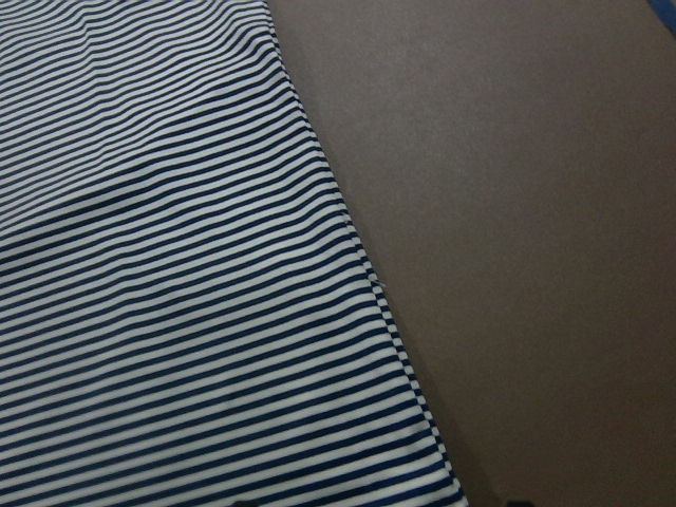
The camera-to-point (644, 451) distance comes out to 18 centimeters.
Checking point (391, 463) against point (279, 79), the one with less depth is point (391, 463).
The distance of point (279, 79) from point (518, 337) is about 17 centimeters.
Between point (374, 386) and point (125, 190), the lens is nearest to point (374, 386).
